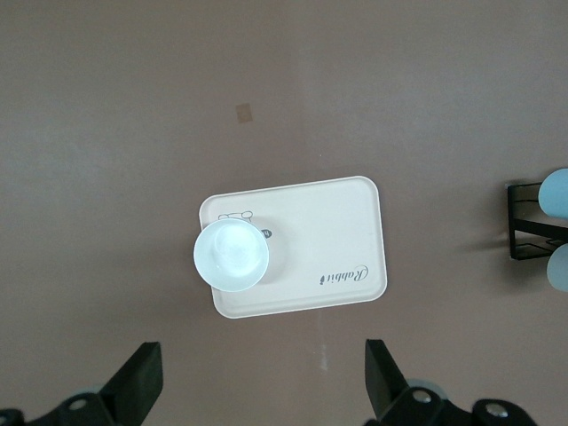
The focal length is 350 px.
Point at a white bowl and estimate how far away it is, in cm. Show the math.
Position in the image: (232, 248)
Opposite edges: (193, 255), (268, 255)
Span in pixels = 268 − 193 = 75 px
Real span ≈ 11.9 cm
Distance from the camera = focal length × real span ÷ span in pixels = 350 × 11.9 ÷ 75 = 55.5 cm
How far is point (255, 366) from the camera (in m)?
0.62
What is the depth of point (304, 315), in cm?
61.3
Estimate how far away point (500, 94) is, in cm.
56.7
